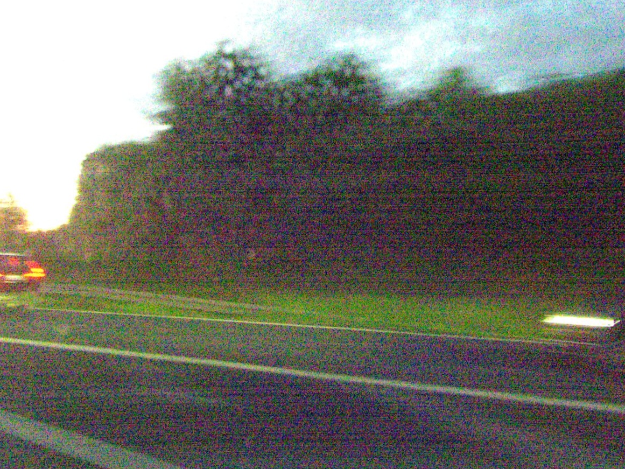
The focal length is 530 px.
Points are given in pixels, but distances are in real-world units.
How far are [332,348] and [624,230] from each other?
10814mm

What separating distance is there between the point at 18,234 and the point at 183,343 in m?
25.4

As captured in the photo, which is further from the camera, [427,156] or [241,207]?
[241,207]

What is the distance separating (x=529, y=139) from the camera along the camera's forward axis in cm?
1638

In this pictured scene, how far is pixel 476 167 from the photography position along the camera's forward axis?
55.3ft

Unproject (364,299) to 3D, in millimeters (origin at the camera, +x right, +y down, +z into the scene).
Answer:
(1475, 1748, 14757)

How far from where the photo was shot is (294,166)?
20.4 m

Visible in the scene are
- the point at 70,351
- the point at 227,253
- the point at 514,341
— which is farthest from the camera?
the point at 227,253

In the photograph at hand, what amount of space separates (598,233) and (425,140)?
6.03 meters

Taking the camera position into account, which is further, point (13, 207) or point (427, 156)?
point (13, 207)

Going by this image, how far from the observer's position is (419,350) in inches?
338

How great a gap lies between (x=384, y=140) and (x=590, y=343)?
1266 cm

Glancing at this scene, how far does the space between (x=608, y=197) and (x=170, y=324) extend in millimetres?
12144

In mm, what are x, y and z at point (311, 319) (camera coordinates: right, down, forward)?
(-24, 2011, 12983)

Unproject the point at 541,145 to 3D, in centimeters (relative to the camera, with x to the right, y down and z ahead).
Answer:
(698, -261, 1602)

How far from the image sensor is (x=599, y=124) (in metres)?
15.2

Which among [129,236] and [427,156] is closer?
[427,156]

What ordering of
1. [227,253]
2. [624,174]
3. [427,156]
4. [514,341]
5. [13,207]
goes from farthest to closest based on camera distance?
[13,207] > [227,253] > [427,156] > [624,174] > [514,341]

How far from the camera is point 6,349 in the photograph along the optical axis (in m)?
8.43

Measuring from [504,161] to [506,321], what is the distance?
6.11 meters

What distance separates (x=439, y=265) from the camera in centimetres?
1641

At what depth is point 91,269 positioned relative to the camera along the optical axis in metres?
22.3

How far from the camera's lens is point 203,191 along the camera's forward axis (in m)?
21.4
